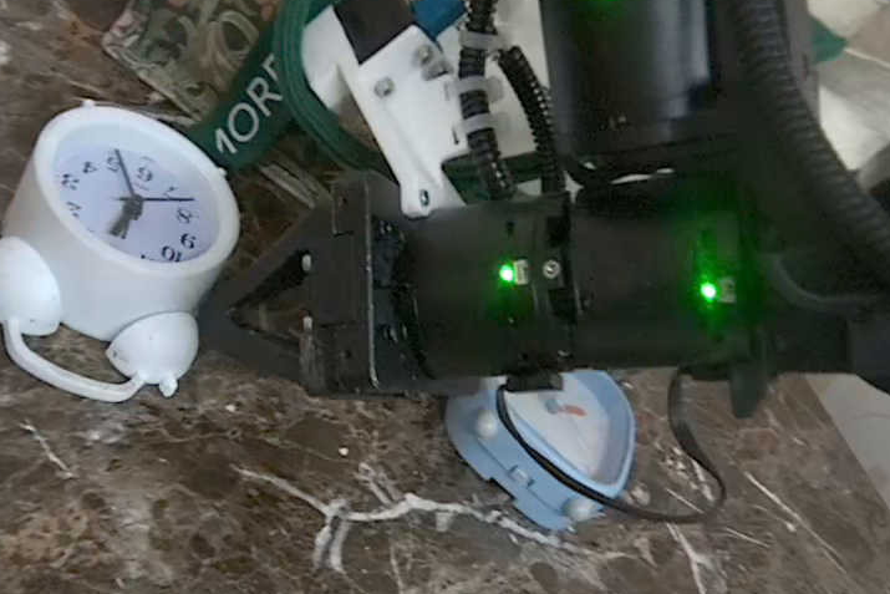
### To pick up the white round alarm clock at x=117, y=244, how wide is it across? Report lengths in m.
0.076m

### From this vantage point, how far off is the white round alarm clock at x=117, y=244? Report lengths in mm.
331mm

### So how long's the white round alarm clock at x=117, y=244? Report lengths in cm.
11.2cm

